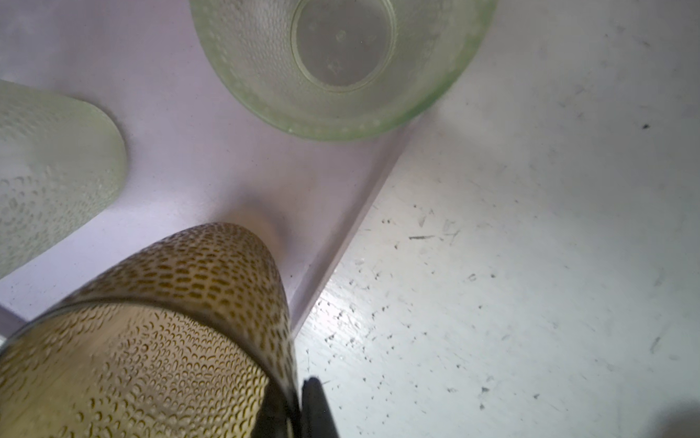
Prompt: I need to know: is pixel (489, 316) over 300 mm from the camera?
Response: no

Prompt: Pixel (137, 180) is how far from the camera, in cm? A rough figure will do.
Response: Somewhere near 17 cm.

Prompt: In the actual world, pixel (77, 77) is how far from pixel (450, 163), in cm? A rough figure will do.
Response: My estimate is 19 cm.

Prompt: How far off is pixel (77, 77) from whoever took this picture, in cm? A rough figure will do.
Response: The depth is 15 cm.

